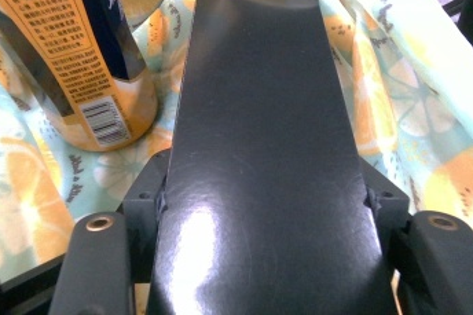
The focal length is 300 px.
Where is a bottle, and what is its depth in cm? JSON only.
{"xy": [61, 22], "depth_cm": 10.4}
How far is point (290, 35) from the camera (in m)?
0.114
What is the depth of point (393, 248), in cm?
7.1
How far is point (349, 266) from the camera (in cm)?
6.5
